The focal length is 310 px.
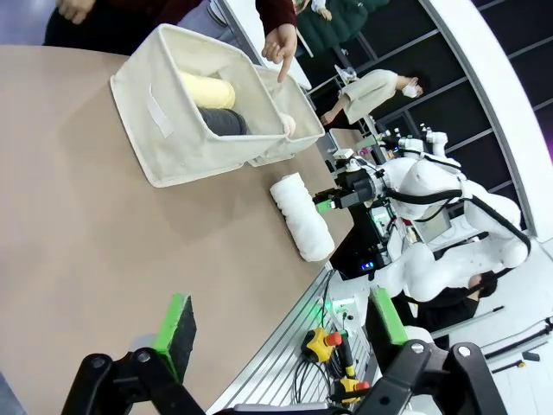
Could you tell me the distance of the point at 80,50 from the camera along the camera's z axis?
410 millimetres

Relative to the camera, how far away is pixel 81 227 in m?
0.332

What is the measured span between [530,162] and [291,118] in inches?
173.66

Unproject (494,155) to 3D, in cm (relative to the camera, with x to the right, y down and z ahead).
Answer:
(323.8, -84.5, 378.2)

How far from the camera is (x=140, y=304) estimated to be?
360mm

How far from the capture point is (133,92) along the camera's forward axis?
16.89 inches

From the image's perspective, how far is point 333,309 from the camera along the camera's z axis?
41.68 inches

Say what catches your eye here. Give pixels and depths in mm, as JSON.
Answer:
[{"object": "dark grey towel roll", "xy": [225, 121], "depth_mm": 561}]

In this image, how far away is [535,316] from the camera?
91.69 inches

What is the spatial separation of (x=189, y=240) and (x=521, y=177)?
187.46 inches

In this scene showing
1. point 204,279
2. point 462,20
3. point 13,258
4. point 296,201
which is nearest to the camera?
point 13,258

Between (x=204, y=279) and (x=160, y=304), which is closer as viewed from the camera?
(x=160, y=304)

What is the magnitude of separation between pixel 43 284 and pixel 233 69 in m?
0.563

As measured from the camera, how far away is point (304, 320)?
0.916 metres

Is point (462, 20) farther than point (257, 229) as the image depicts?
Yes

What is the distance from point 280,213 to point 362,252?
160.7 cm

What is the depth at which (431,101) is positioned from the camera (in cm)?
405.1

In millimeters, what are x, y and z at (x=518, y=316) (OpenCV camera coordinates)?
(2644, 1126, 2547)
